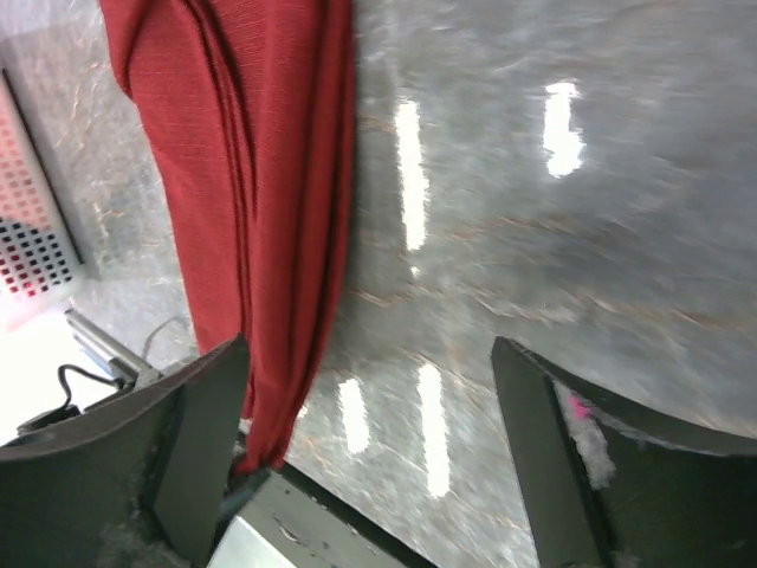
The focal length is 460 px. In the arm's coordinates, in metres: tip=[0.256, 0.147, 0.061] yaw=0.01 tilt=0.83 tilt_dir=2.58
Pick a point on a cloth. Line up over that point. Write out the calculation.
Cloth: pixel (240, 85)
Spot straight below the gripper: (457, 296)
Error right in the image ≈ -0.119 m
Error up in the image ≈ 0.073 m
Image right, in the arm's axes = (cos(yaw), sin(yaw)) = (cos(0.01), sin(0.01)) = (1.000, 0.010)
Image up, in the arm's axes = (-sin(yaw), cos(yaw)) = (-0.010, 1.000)
Move = error right · image right + error up · image up = -0.119 · (1.000, 0.010) + 0.073 · (-0.010, 1.000) = (-0.120, 0.072) m
Target = tip + move = (0.256, 0.147) + (-0.120, 0.072) = (0.136, 0.219) m
Distance to move = √((-0.120)² + 0.072²) = 0.140 m
Lined up already (within 0.02 m)? 0.140 ≥ 0.02, so no
